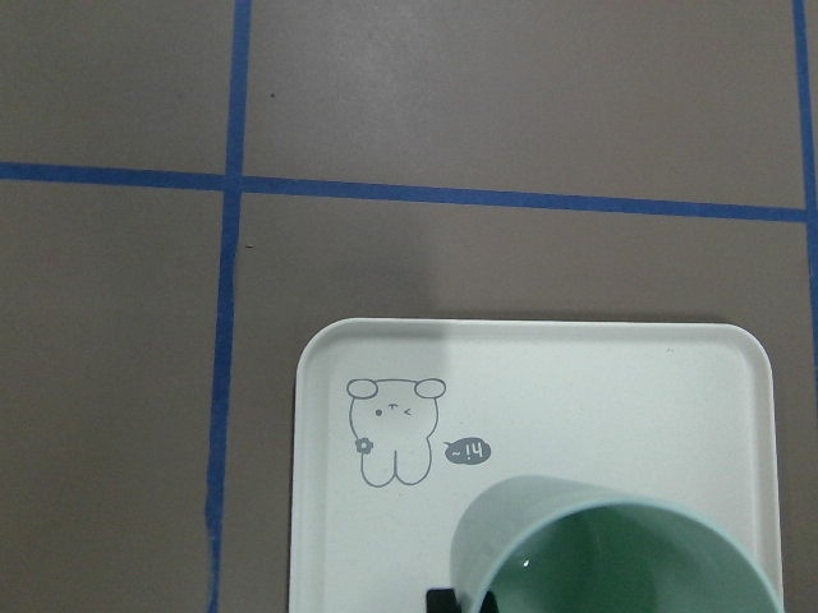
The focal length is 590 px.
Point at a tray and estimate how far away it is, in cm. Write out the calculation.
Location: (614, 385)
Edges: (294, 466), (775, 466)
Span in the image = 775 − 294 = 481 px
Physical span ≈ 29.8 cm
Depth = focal length × physical span / span in the image = 590 × 29.8 / 481 = 36.6 cm
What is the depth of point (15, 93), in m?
0.327
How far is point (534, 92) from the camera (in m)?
0.377
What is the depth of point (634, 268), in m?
0.375
